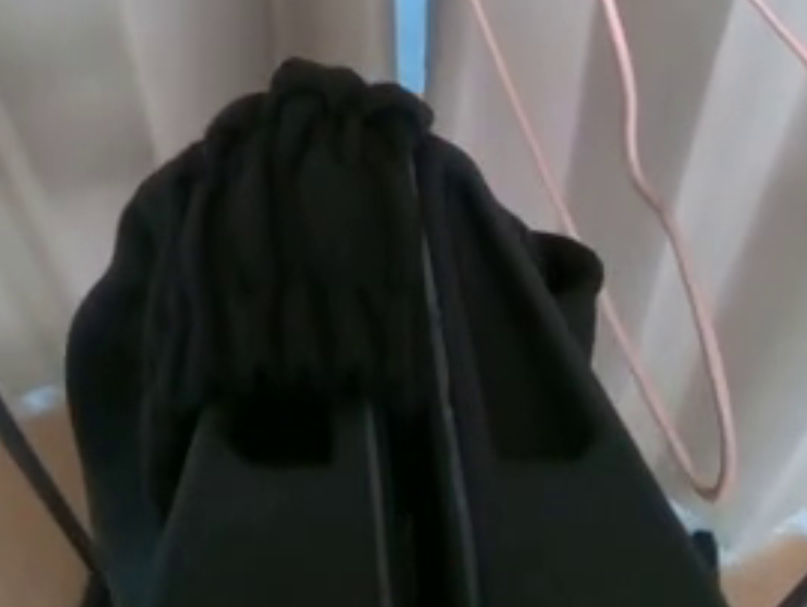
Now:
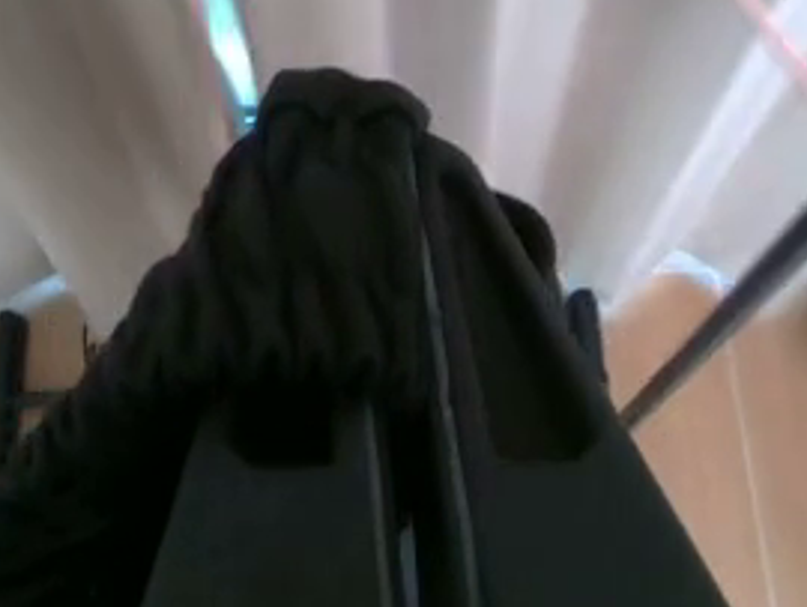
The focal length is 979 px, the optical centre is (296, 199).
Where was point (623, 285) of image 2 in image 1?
[746, 532]
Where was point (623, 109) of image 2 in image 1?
[773, 340]
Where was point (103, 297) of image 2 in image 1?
hidden
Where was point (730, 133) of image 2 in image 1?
out of view
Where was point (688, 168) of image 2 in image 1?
out of view
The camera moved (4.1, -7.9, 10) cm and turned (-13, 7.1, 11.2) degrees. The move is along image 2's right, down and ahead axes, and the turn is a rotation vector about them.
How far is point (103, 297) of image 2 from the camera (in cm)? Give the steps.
In image 1: hidden, so can't triangulate
Estimated depth ≈ 119.2 cm
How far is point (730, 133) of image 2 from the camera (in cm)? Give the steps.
In image 1: out of view, so can't triangulate
Estimated depth ≈ 88.7 cm
